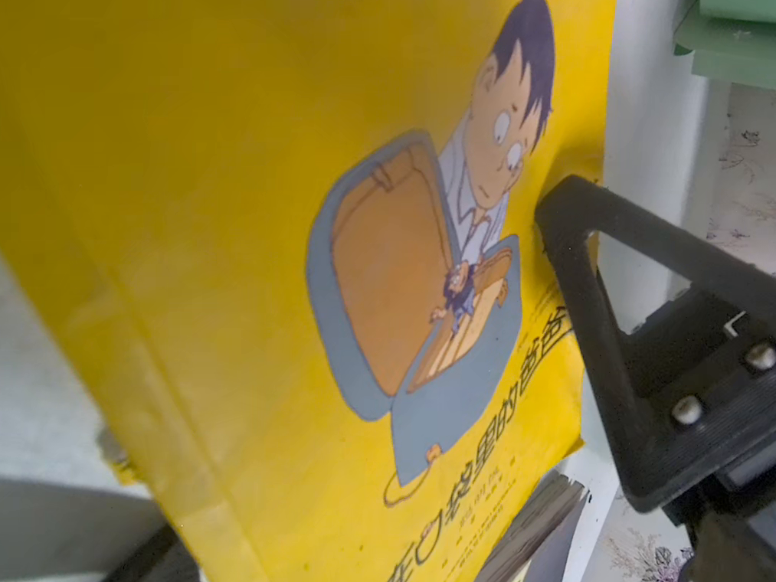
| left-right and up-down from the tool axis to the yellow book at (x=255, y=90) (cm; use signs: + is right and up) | (-2.8, 7.4) |
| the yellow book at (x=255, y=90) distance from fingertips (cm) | 8.0 |
